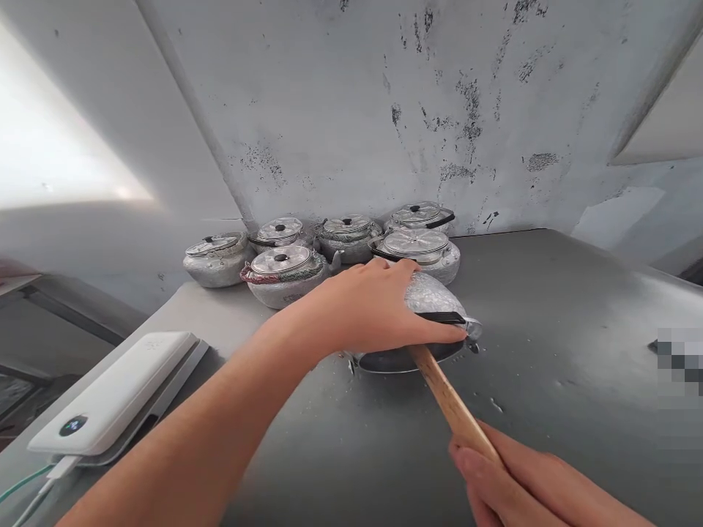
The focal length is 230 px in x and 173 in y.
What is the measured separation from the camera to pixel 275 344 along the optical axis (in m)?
0.14

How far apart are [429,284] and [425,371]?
102 mm

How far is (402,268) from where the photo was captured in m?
0.22

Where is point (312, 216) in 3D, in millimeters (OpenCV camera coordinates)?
(-99, -157, 579)

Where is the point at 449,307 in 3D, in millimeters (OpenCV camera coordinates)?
(91, 54, 214)

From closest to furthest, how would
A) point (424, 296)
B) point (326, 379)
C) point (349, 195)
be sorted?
point (424, 296)
point (326, 379)
point (349, 195)

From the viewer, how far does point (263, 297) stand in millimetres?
377

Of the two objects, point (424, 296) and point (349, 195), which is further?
point (349, 195)

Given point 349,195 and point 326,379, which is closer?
point 326,379

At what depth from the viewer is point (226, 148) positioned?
0.46 m

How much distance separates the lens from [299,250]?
1.344 ft

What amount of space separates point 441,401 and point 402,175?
20.48 inches

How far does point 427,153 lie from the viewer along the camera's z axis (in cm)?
47.7

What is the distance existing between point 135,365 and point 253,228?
1.424 ft

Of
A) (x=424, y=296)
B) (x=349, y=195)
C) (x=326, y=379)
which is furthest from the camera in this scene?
(x=349, y=195)

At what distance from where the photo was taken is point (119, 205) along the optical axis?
1.762 feet

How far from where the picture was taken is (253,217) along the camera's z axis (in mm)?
582

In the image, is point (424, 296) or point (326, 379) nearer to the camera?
point (424, 296)

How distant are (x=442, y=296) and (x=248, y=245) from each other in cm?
43.3

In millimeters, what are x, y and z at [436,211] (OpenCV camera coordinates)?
(174, -144, 477)

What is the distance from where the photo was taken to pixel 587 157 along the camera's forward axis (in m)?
0.48

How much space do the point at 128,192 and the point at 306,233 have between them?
42.2 cm

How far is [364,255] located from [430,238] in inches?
5.69
